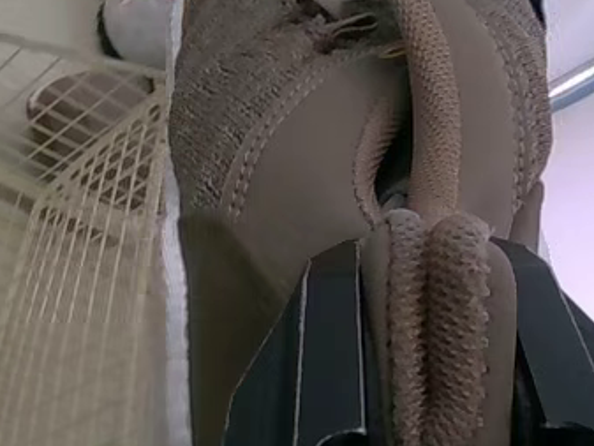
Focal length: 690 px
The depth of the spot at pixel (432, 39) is 0.103 m.
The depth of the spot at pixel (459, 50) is 0.104 m.
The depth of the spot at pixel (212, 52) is 0.143 m.
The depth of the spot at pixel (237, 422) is 0.059 m.
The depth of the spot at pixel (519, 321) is 0.065 m.
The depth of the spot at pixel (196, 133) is 0.126 m.
